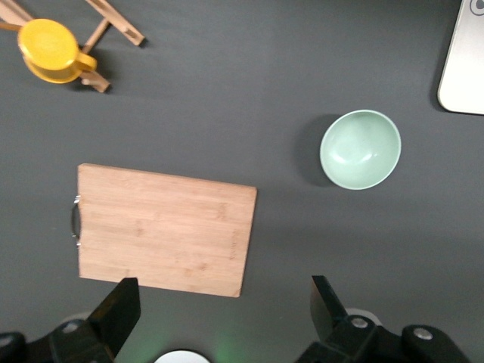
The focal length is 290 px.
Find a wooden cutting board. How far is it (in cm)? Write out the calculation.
Pixel: (174, 232)
Opposite edges: (81, 220), (248, 242)
Apparent size = √((248 - 81)² + (242 - 220)²) = 168 px
Physical size ≈ 32.6 cm
Distance = focal length × physical size / apparent size = 290 × 32.6 / 168 = 56.3 cm
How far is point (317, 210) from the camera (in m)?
0.570
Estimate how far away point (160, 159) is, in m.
0.541
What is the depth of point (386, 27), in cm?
48.7
